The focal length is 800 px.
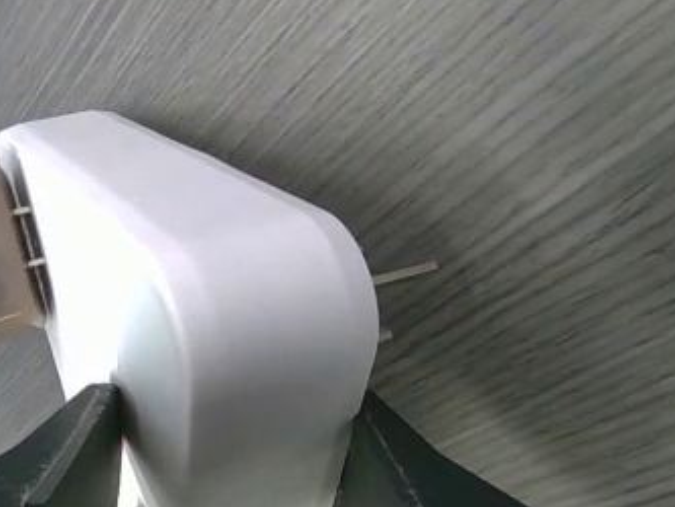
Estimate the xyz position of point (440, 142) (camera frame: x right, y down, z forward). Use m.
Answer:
(0.019, -0.021, 0.158)

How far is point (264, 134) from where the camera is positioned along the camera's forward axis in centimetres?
18.7

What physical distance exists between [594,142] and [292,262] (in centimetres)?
5.7

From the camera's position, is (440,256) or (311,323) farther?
(440,256)

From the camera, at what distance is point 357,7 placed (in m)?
0.168

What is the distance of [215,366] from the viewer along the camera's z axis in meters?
0.110

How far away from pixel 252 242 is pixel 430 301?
5.4 cm

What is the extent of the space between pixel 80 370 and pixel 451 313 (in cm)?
7.8

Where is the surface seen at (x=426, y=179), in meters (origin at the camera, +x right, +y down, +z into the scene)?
(0.017, -0.014, 0.160)

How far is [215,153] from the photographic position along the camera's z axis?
0.197 m

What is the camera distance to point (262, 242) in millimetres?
119

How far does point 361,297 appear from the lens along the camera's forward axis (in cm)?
12.0

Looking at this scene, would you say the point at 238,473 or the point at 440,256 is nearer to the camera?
the point at 238,473

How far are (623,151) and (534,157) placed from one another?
0.050 ft

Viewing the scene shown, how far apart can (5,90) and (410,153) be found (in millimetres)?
162

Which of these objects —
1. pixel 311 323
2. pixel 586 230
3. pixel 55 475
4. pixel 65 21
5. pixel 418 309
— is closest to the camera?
pixel 55 475

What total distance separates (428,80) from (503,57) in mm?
16

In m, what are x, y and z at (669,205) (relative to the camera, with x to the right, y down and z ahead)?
(0.052, -0.007, 0.133)

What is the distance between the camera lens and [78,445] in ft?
0.343

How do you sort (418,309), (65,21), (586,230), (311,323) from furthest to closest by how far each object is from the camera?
(65,21) → (418,309) → (586,230) → (311,323)

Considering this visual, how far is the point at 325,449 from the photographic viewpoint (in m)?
0.129

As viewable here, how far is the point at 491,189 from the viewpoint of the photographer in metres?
0.152

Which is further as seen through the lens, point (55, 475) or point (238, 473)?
point (238, 473)
